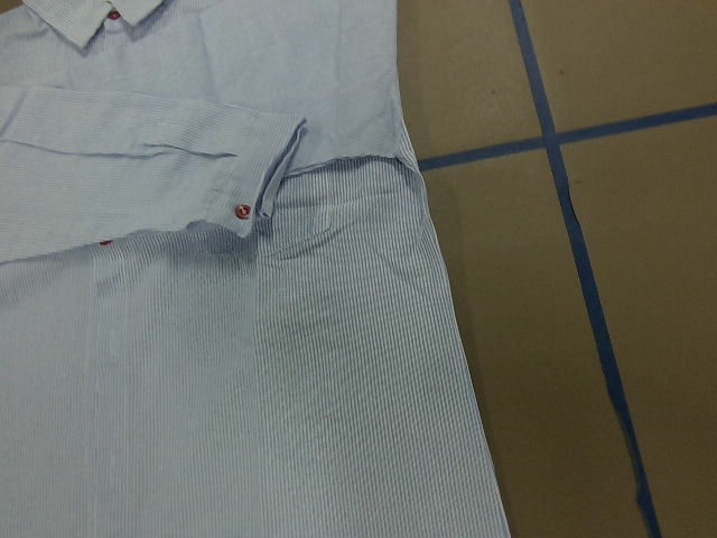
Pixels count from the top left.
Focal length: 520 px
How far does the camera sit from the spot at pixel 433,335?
Maybe 362 mm.
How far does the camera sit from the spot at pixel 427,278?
Maybe 375 mm.
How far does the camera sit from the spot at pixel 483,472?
Maybe 334 mm.
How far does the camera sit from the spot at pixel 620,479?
Maybe 323 mm.
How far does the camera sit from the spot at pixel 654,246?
Maybe 359 mm.
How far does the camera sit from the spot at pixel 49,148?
Maybe 464 mm.
